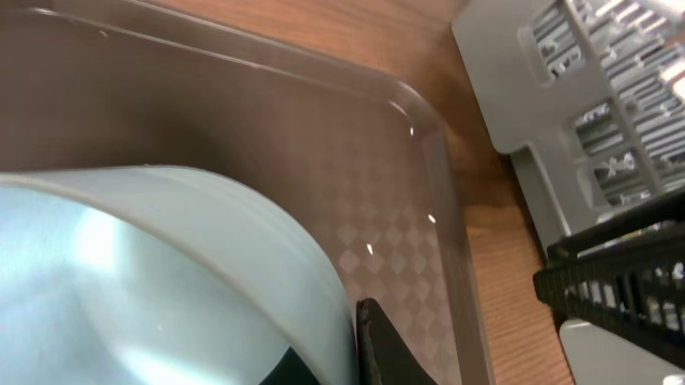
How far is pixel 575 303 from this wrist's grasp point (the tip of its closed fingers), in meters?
0.124

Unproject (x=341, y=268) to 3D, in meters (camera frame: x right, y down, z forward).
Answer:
(-0.002, 0.046, 0.209)

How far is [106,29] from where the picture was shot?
0.192 meters

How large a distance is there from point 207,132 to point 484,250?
0.719 ft

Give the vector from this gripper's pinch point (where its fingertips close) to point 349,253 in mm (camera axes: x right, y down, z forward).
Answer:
(4, 4, 120)

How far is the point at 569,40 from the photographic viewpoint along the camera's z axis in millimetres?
267

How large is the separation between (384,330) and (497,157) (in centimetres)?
29.1

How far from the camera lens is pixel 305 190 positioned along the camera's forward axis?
216 mm

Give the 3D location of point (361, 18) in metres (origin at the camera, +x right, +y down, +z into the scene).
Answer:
(0.014, -0.153, 0.303)

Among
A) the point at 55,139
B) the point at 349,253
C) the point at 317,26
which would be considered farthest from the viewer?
the point at 317,26

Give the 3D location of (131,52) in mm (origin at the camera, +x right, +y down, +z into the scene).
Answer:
(-120, -79, 194)

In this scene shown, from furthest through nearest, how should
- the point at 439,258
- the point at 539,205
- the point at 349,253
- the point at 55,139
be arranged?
1. the point at 539,205
2. the point at 439,258
3. the point at 349,253
4. the point at 55,139

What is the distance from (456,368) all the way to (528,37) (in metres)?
0.270

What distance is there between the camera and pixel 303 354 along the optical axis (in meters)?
0.063

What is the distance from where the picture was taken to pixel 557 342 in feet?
0.908

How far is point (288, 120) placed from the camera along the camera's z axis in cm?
22.8

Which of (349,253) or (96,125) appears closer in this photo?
(96,125)

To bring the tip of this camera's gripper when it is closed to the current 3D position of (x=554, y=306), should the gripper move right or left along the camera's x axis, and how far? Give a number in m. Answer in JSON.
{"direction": "right", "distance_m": 0.101}

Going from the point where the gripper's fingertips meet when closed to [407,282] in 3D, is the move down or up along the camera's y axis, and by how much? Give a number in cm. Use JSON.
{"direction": "down", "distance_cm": 2.5}

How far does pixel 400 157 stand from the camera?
0.864ft

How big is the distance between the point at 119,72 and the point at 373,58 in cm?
18.6

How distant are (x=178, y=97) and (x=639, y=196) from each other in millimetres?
305

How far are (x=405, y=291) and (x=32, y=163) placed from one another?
20.8 cm

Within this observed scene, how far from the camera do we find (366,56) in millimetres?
289

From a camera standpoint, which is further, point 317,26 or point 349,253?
point 317,26

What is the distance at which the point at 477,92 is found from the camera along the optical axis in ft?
1.107

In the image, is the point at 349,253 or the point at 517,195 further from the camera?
the point at 517,195
